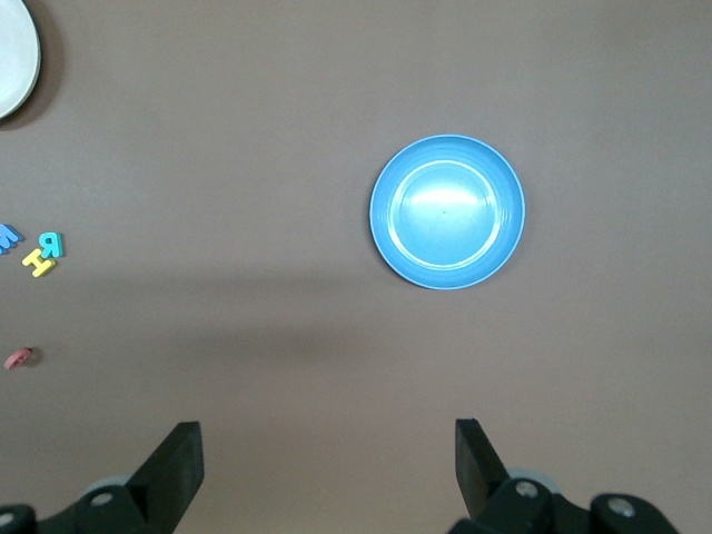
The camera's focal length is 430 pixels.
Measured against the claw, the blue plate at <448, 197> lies right.
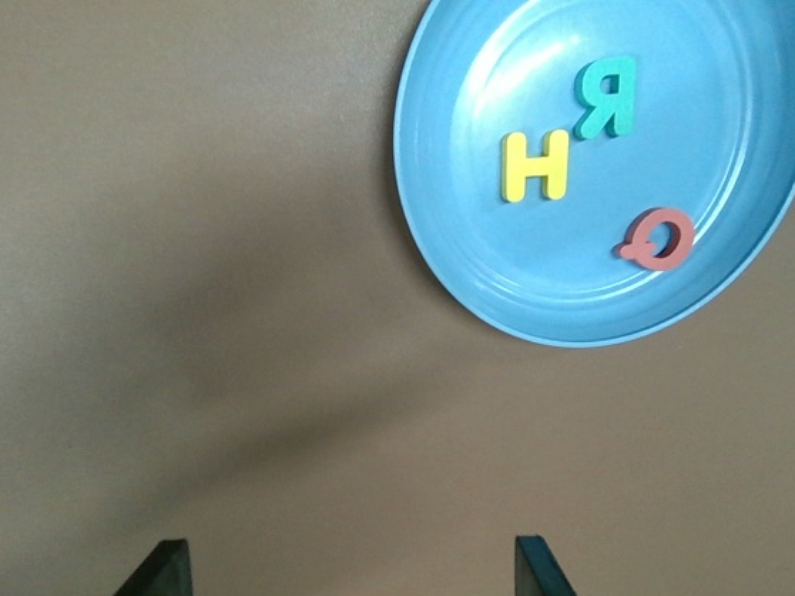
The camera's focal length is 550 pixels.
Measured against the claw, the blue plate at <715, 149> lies right.
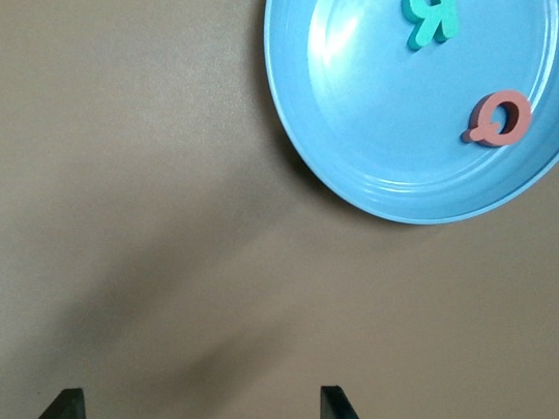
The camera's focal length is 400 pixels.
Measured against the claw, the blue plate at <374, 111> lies right.
